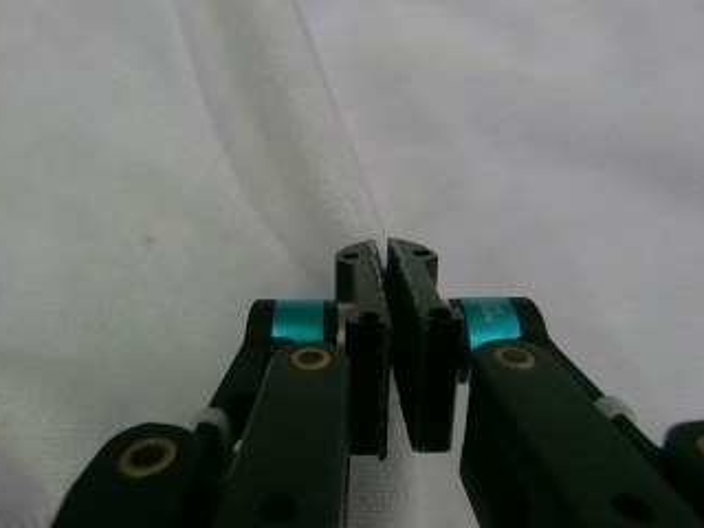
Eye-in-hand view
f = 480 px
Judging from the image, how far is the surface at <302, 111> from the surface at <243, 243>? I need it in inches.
2.0 inches.
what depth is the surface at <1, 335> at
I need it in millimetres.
156 millimetres.
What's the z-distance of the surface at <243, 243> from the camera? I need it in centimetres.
16.5 centimetres.
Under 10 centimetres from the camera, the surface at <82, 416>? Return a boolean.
False
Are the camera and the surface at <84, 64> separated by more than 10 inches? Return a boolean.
False
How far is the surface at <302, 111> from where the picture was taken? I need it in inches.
6.4 inches.
